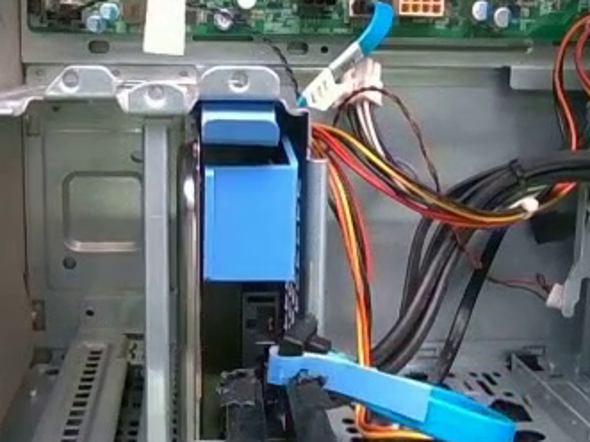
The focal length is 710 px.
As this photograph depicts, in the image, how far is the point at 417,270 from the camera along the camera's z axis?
27.9 cm

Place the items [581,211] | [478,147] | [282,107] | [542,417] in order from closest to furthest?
[282,107], [581,211], [542,417], [478,147]

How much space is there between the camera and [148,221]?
0.16 m

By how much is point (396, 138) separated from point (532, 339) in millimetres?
119

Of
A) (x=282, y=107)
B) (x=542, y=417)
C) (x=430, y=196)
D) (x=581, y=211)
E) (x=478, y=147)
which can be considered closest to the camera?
(x=282, y=107)

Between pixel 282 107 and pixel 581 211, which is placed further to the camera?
pixel 581 211

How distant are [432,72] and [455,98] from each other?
0.02 metres

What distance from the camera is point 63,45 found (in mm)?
281

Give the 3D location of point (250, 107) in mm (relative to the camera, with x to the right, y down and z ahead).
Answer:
(-10, -25, 153)

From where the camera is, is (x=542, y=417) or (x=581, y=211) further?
(x=542, y=417)

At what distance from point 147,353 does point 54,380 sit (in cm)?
13.2

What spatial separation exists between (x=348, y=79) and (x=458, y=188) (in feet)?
0.21

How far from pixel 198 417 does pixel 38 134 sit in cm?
17.6

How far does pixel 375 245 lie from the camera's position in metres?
0.33

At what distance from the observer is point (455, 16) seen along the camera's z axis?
0.974 feet

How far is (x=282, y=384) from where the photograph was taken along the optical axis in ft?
0.54

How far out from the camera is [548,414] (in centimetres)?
30.6

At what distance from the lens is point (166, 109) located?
5.91 inches

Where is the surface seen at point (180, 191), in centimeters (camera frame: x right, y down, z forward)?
(-2.7, -0.7, 16.6)

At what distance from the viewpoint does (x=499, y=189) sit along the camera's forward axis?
0.28 m

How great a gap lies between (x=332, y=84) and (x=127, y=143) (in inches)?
4.19

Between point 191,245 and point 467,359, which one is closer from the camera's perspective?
point 191,245

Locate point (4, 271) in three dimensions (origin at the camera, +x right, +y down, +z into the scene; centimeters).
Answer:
(-10.9, 1.9, 25.9)
